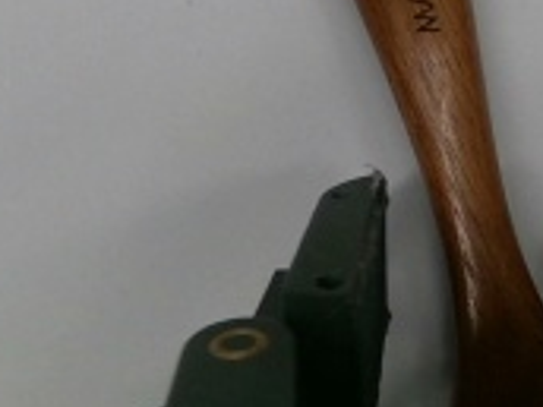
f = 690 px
(1) What's the z-distance of the spot at pixel [361, 263] from the camera? Roughly is fine.
Solution: 0.08 m.
(2) How far apart are the wooden spoon near [462, 206] and the spot at pixel [361, 263] in real space, point to point? Roughly is fine.
Solution: 0.03 m.
(3) Work out how far the wooden spoon near [462, 206] is from the camera's viewpoint. Roughly is fine.
Solution: 0.10 m.
